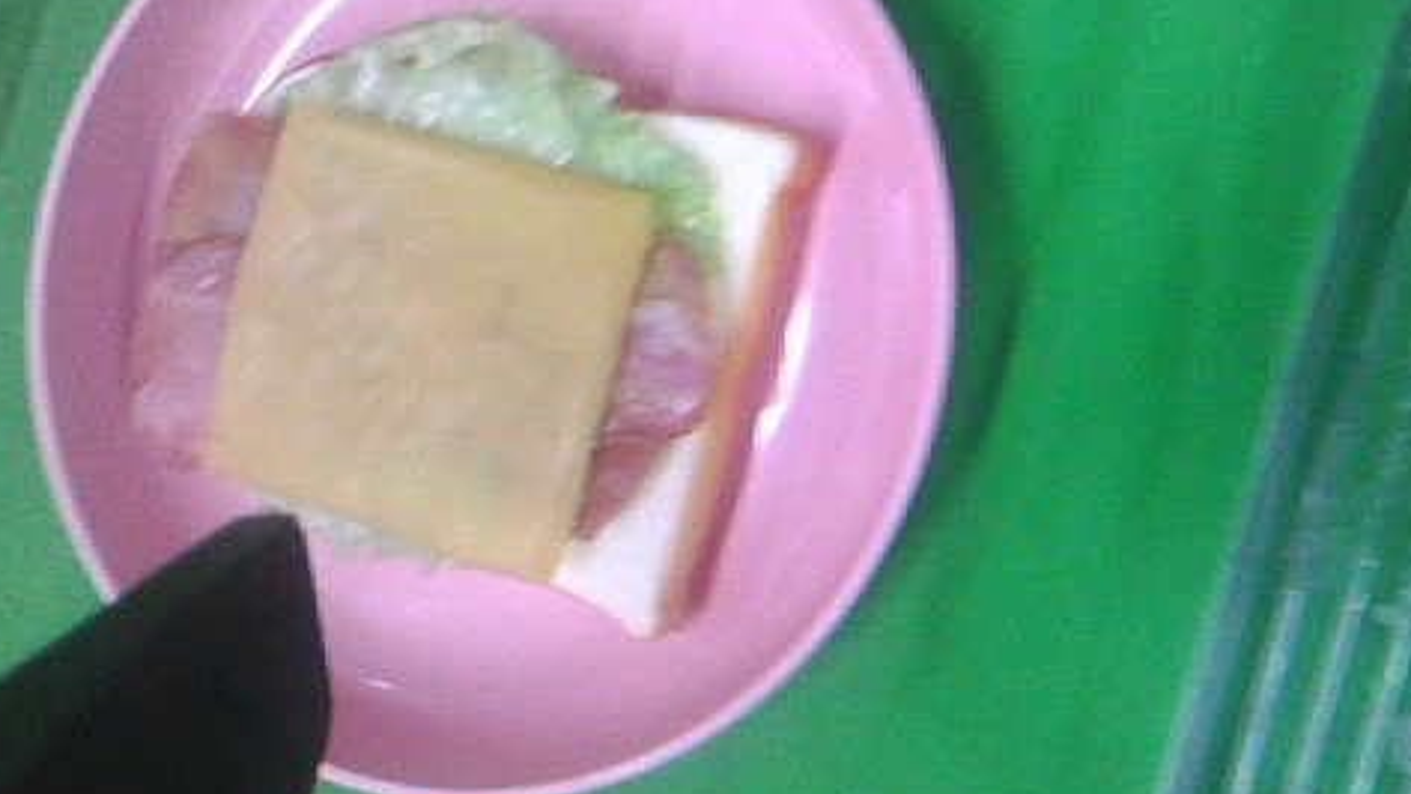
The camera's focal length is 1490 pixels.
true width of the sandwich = 138 mm
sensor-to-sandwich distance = 312 mm
